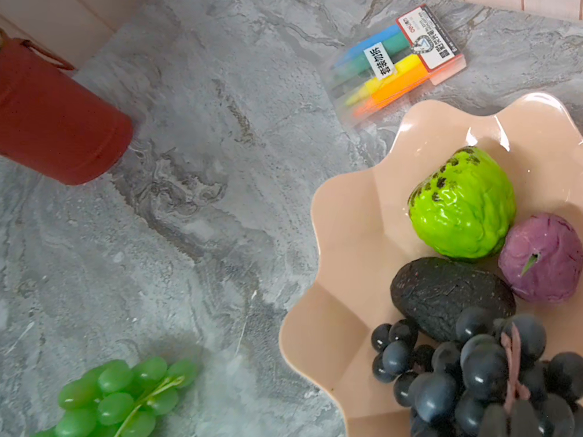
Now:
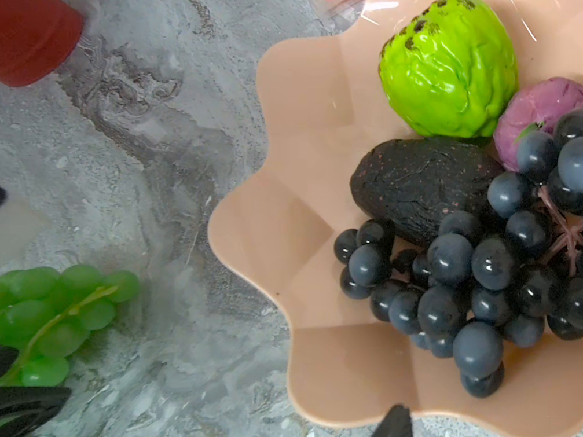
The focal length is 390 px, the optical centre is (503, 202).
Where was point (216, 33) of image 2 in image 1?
[255, 142]
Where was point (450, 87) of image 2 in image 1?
[468, 224]
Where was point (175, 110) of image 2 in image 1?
[221, 211]
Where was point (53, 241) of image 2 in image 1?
[113, 331]
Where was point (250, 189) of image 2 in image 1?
[307, 301]
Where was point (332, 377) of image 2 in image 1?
out of view
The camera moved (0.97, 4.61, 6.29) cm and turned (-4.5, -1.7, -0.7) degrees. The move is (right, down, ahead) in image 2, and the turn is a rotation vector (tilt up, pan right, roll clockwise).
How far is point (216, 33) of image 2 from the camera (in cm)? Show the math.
Match in image 1: (255, 142)
Lens distortion: small, but non-square pixels can throw off triangulation
Depth by eye ≈ 34.3 cm
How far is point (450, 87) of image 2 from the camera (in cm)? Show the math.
Match in image 1: (468, 224)
Lens distortion: small, but non-square pixels can throw off triangulation
Depth by eye ≈ 19.4 cm
